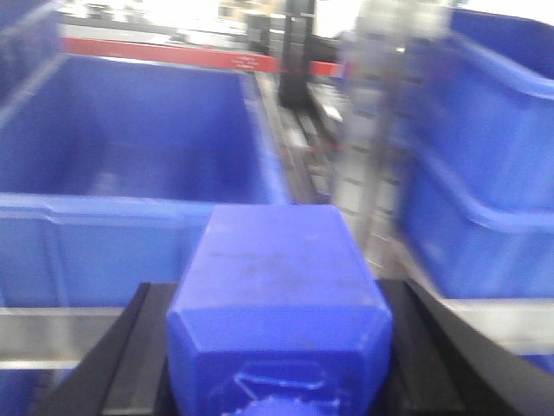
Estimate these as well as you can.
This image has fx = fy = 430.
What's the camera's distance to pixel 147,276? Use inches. 19.0
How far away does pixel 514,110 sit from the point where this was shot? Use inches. 18.6
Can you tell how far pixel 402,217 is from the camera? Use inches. 28.4
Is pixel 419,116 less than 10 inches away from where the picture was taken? No
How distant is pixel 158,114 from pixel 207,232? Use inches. 33.4
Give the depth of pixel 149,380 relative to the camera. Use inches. 2.9
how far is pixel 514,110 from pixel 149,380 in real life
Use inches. 19.9
